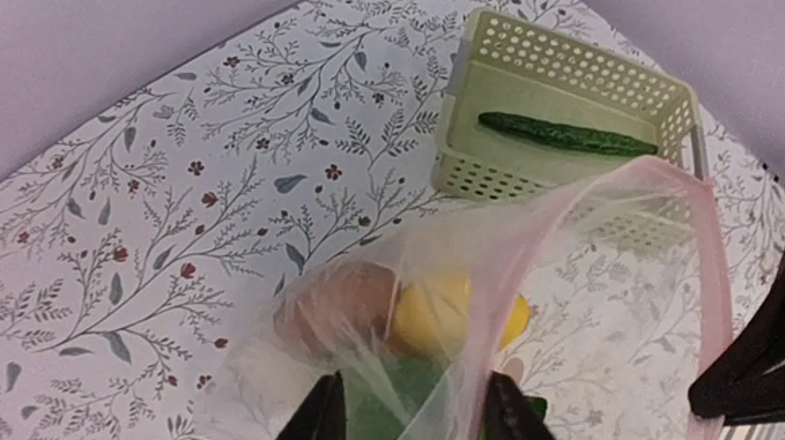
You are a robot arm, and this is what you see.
### How far is it from the fingertips to the pink zipper located at (x=710, y=289)?
A. 16.0 cm
B. 7.5 cm
C. 34.3 cm
D. 73.6 cm
A. 16.0 cm

